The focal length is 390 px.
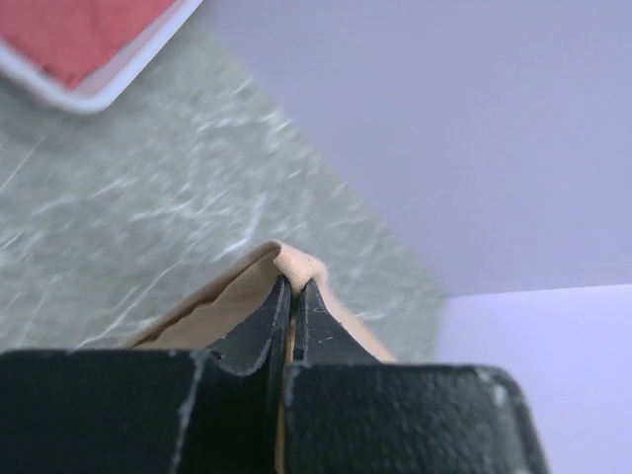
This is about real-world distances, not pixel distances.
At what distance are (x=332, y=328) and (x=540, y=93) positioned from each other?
61.0 centimetres

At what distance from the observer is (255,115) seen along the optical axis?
661mm

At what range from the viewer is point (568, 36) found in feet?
1.601

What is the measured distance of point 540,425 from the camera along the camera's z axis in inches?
31.11

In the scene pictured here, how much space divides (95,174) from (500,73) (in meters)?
0.558

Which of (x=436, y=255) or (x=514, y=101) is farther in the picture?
(x=436, y=255)

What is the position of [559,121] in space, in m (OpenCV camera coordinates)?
(0.373, -0.179, 0.583)

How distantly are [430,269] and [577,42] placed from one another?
2.014ft

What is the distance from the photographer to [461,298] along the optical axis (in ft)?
3.521

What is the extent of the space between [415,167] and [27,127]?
60.0 cm

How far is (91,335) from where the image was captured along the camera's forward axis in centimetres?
42.2

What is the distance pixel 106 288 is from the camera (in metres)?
0.441

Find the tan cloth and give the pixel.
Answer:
[297, 265]

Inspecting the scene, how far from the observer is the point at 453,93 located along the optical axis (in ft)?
1.950

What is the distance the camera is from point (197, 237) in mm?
540

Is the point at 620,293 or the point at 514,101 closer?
the point at 514,101

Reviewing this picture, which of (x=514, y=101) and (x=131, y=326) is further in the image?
(x=514, y=101)

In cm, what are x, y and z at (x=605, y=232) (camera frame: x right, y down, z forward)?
(56.0, -1.3, 73.4)
